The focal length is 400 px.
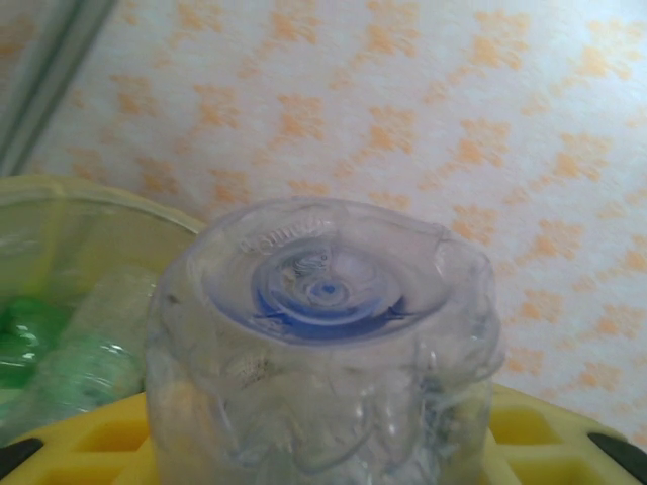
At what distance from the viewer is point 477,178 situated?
1.374 feet

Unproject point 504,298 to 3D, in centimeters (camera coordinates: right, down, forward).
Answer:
(22.8, 6.8, 48.5)

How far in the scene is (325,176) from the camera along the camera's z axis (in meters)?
0.45

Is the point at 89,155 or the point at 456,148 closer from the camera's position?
the point at 456,148

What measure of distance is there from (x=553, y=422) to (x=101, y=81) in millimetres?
511

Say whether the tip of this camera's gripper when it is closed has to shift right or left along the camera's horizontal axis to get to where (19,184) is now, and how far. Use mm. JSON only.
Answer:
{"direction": "left", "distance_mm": 165}

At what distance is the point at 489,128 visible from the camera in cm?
39.2

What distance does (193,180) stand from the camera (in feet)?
1.58

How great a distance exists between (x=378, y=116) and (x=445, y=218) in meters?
0.14

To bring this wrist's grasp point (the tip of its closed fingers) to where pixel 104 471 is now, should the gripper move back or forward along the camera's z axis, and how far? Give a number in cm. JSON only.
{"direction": "back", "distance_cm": 3.4}

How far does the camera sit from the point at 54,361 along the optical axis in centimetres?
24.6

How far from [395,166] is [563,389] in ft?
1.30

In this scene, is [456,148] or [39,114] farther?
[39,114]

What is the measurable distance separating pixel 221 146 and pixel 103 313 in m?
0.24

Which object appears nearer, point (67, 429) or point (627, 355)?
point (67, 429)

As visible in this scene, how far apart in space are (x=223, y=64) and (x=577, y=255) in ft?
1.43

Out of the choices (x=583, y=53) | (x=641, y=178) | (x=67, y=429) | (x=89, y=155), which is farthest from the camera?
(x=89, y=155)

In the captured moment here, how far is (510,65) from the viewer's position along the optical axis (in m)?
0.36

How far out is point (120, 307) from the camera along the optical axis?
0.28 metres

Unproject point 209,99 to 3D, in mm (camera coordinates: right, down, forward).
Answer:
(-117, -155, 427)

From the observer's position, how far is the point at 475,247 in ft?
1.50

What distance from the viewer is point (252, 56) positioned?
15.63 inches

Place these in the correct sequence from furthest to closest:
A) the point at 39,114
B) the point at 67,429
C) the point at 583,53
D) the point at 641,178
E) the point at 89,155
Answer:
1. the point at 89,155
2. the point at 39,114
3. the point at 641,178
4. the point at 583,53
5. the point at 67,429

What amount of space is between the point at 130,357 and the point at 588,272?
0.47 metres

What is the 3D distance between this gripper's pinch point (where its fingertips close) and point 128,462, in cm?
4.6

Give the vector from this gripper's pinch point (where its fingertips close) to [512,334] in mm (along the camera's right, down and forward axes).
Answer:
(248, 83, 416)

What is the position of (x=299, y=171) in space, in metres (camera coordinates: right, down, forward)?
(-0.021, -0.082, 0.451)
